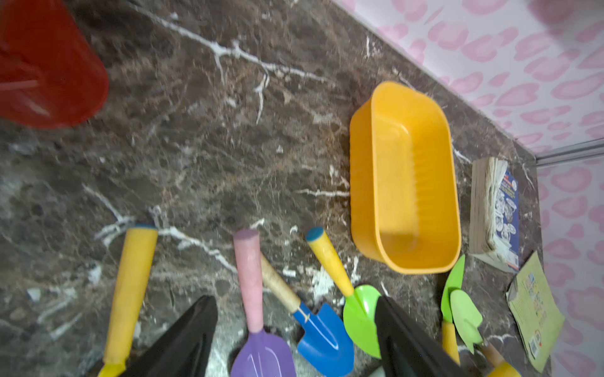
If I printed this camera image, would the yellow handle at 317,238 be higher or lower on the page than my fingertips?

Higher

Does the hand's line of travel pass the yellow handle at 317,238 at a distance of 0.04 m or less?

No

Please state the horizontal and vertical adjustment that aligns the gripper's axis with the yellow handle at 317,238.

Right 0.025 m, down 0.074 m

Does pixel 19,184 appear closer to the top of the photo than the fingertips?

Yes

